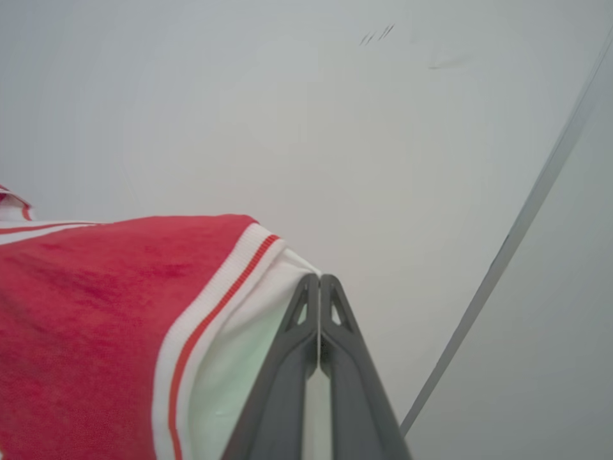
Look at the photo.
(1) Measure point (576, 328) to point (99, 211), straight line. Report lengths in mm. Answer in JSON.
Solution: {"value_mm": 675}
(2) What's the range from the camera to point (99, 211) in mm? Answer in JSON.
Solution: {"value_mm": 460}
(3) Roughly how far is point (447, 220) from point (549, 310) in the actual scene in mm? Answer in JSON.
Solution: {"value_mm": 182}
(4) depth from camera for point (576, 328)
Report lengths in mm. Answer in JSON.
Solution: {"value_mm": 395}
